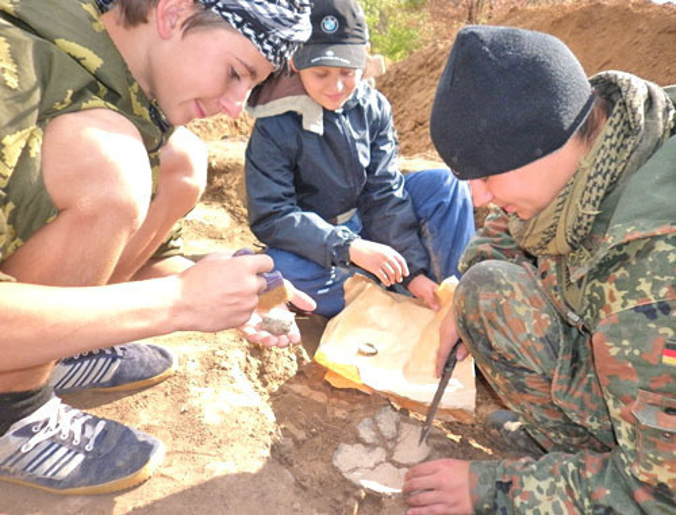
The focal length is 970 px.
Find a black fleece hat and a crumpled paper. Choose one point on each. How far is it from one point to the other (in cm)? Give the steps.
Black fleece hat: at (506, 100), depth: about 136.4 cm
Crumpled paper: at (394, 349), depth: about 198.7 cm
Difference in the image plane: about 42.4 cm
Depth difference = 198.7 - 136.4 = 62.3 cm
Straight-line distance = sqrt(difference in the image plane^2 + depth difference^2) = sqrt(42.4^2 + 62.3^2) = 75.4 cm
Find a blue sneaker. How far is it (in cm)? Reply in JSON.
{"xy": [114, 369], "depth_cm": 167.4}
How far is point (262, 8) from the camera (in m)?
1.442
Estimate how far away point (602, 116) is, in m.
1.409
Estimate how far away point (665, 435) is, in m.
1.270
